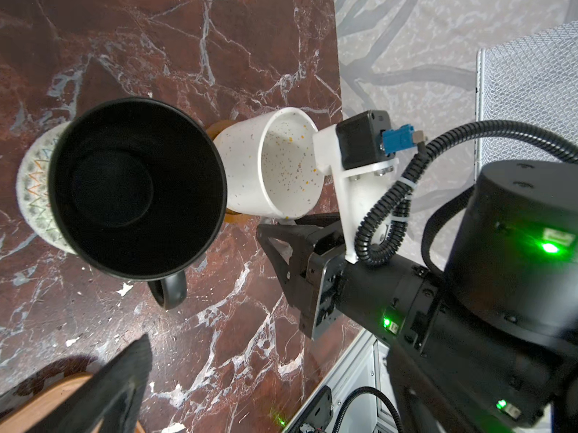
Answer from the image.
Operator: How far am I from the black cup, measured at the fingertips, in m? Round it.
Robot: 0.17 metres
